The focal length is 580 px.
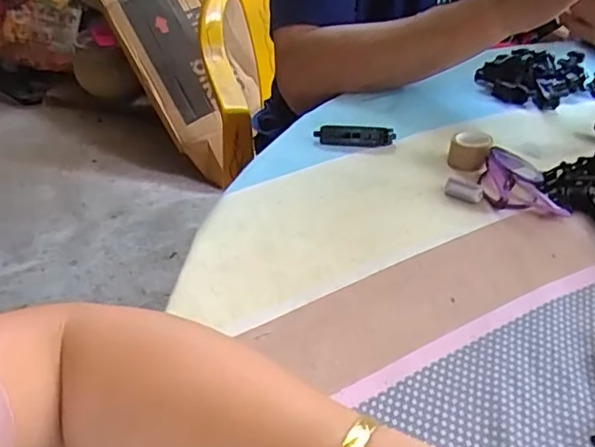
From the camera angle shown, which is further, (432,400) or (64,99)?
(64,99)

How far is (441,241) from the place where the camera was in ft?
1.464

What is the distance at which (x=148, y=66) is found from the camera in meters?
2.076

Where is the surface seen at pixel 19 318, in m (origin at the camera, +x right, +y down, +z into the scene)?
(-0.139, 0.048, 0.290)

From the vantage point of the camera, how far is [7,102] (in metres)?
2.549

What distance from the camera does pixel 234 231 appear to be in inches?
17.54

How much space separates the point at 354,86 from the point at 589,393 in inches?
16.08

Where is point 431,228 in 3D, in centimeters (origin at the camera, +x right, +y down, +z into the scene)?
(10.6, 0.4, 45.9)

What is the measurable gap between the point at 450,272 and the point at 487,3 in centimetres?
30.0

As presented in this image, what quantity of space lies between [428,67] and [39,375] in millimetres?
491

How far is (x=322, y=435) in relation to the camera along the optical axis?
0.242 m

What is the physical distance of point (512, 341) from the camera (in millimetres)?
367

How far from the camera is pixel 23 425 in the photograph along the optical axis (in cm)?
26.5

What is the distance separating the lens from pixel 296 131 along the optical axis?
1.903ft

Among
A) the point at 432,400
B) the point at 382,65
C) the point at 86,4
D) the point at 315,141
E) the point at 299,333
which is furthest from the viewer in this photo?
the point at 86,4

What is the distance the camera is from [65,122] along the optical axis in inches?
98.81

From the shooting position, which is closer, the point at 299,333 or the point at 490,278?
the point at 299,333

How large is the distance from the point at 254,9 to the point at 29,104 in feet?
5.211

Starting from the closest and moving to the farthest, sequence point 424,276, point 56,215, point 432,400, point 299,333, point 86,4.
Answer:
1. point 432,400
2. point 299,333
3. point 424,276
4. point 56,215
5. point 86,4

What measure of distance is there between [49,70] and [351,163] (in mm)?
2313

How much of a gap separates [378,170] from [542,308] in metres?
0.189

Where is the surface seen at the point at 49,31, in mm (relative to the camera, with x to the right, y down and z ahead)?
(-1046, -811, 2445)

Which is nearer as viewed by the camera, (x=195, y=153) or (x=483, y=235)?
(x=483, y=235)
